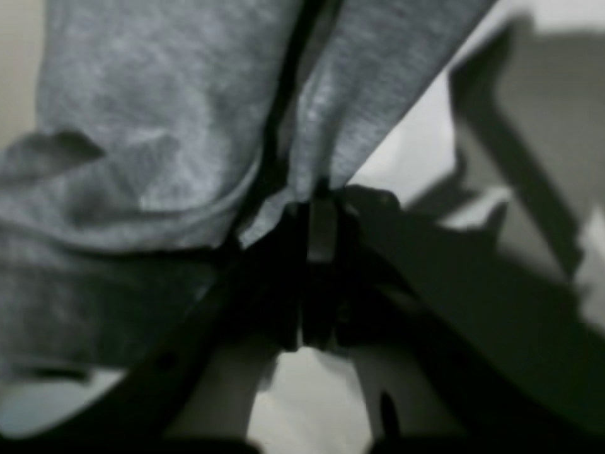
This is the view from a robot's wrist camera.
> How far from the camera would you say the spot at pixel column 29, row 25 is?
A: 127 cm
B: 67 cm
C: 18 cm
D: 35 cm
C: 18 cm
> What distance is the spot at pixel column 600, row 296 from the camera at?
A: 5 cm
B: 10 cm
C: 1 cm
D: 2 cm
B: 10 cm
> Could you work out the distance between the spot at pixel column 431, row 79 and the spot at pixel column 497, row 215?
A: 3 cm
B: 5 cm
B: 5 cm
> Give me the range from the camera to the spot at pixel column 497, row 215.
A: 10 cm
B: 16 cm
A: 10 cm
